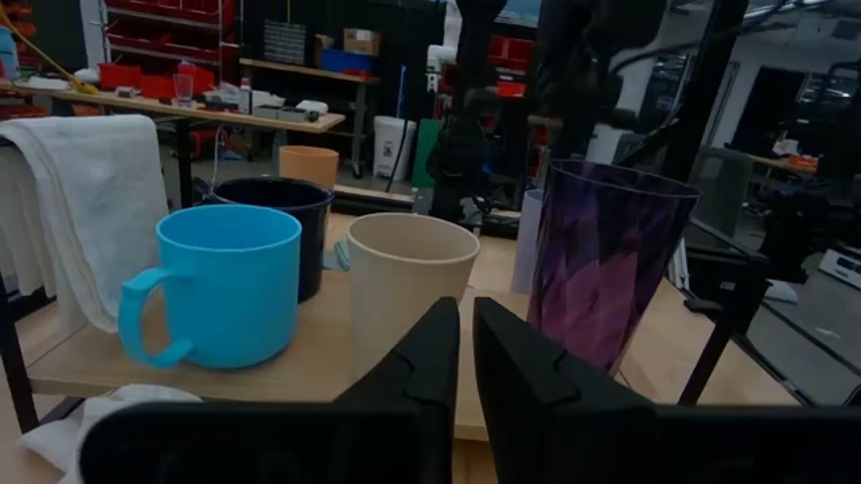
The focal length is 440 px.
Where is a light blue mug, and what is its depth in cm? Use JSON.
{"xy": [225, 274], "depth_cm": 25.3}
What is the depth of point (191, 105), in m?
2.433
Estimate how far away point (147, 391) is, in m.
0.257
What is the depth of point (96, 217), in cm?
27.2
